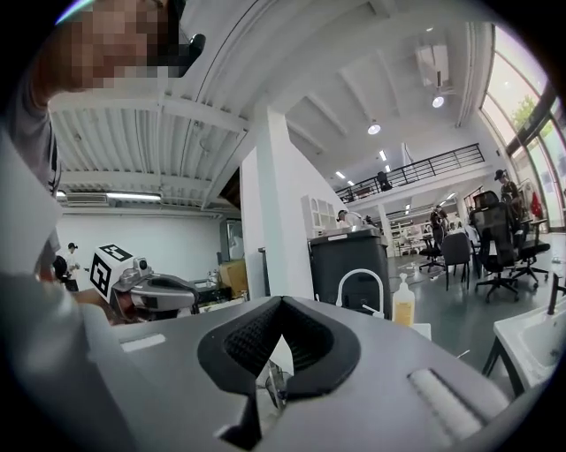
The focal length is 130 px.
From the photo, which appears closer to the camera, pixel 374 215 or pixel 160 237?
pixel 160 237

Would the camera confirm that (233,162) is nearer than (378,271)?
No

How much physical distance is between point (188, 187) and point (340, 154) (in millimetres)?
6024

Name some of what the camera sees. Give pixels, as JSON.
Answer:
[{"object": "faucet", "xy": [382, 290]}]

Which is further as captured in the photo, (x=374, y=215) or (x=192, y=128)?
(x=374, y=215)

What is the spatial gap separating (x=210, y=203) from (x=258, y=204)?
86.84 inches

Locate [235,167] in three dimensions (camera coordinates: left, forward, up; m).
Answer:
(0.795, 2.024, 1.012)

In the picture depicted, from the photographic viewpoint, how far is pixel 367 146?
15.395 feet

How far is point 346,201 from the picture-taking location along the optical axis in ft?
20.58

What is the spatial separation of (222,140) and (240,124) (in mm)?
486

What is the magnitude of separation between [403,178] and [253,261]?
652.9 centimetres

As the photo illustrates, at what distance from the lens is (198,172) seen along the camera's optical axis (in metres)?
2.30

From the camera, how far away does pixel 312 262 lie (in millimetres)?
1048

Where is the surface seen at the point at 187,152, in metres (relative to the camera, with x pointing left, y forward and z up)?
(1.553, 1.719, 1.238)

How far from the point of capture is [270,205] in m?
0.94

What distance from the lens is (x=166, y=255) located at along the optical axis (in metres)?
2.97

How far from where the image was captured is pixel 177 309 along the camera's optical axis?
0.18 meters

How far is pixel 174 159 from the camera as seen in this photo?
1765 millimetres
